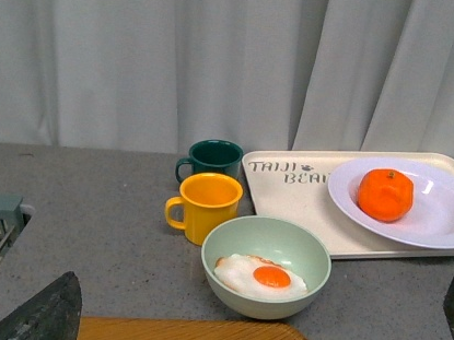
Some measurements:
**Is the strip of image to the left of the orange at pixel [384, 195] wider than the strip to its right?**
yes

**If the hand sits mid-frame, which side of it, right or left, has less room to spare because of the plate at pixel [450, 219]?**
right

